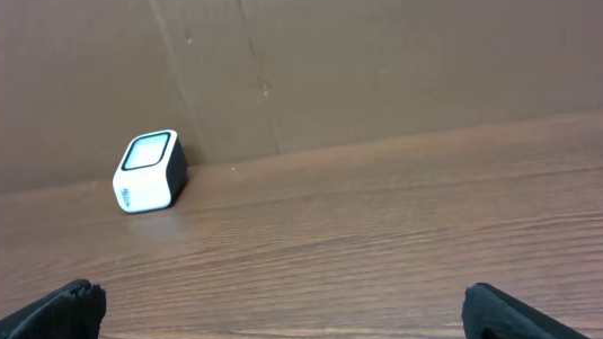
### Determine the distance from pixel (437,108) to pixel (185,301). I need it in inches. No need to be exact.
About 18 in

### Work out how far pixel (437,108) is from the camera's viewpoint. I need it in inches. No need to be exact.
About 23 in

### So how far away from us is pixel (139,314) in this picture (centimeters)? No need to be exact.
About 36 cm

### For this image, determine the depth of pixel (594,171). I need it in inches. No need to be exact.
About 16 in

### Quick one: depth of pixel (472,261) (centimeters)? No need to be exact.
About 34 cm

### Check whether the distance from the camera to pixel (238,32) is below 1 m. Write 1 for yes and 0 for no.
1

